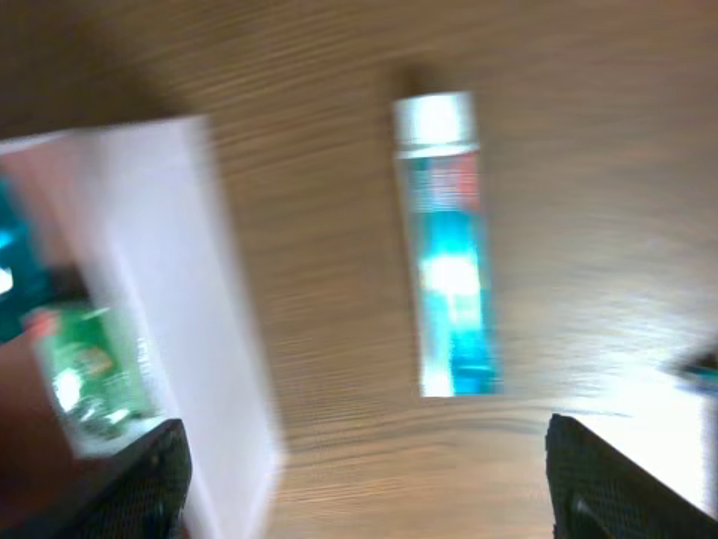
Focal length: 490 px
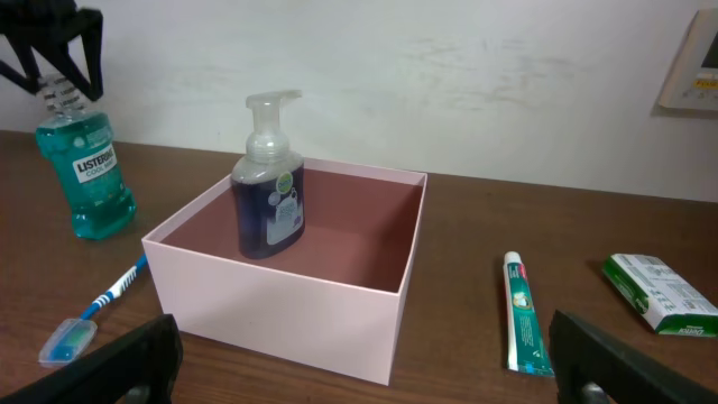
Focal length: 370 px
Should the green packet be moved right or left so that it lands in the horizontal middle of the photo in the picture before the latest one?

Right.

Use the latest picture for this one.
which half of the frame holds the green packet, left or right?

Right.

